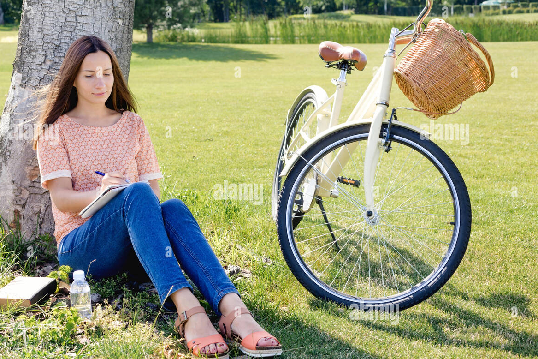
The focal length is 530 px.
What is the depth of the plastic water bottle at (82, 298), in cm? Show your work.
Opposite edges: (78, 270), (82, 317)
Physical size ≈ 24.9 cm
Size in pixels = √((82 - 78)² + (317 - 270)²) = 47 px
Depth = focal length × physical size / size in pixels = 530 × 24.9 / 47 = 280.8 cm
